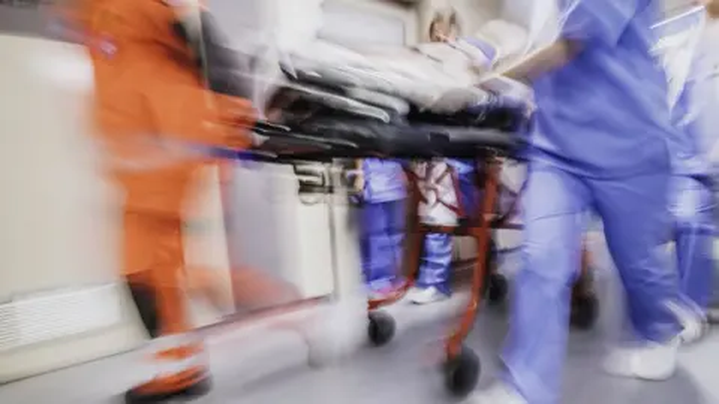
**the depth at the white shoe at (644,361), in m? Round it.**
3.26 m

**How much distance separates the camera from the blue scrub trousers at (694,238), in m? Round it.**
3.82 m

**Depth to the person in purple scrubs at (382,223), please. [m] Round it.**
4.64 m

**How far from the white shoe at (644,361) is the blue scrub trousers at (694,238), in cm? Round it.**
87 cm

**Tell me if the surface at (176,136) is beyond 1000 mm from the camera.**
yes

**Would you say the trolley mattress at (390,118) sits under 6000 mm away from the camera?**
yes

